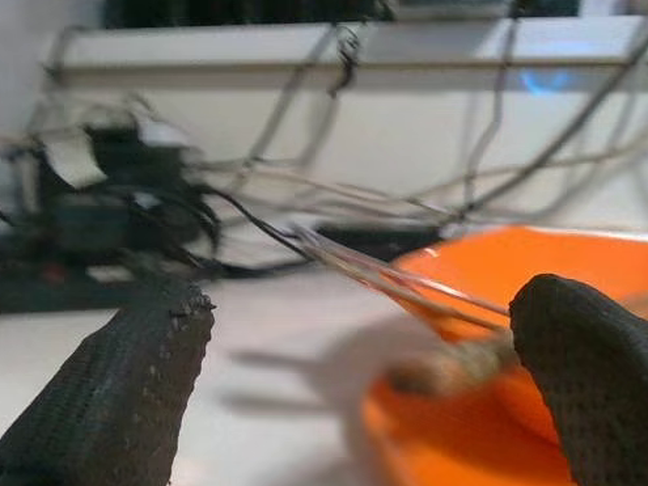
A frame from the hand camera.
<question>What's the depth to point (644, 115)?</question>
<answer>about 53.3 cm</answer>
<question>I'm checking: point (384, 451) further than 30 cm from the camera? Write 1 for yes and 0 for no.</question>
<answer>0</answer>
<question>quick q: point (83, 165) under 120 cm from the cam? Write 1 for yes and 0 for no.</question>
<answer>1</answer>
